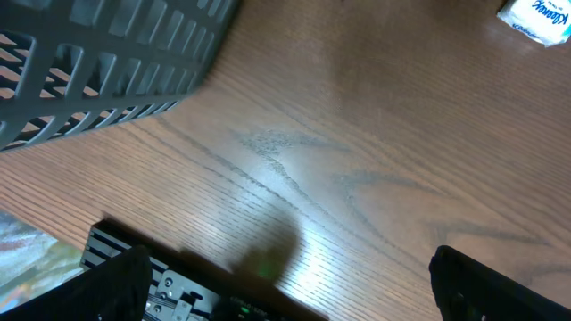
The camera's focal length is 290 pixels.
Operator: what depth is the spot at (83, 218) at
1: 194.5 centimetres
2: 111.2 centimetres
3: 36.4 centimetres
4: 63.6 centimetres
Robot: 3: 36.4 centimetres
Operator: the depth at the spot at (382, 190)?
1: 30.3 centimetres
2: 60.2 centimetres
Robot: 1: 30.3 centimetres
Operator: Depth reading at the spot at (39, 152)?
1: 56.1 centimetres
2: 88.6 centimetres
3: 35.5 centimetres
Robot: 3: 35.5 centimetres
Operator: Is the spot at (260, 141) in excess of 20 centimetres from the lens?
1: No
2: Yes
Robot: 2: Yes
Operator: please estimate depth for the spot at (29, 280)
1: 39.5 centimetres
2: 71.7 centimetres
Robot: 1: 39.5 centimetres
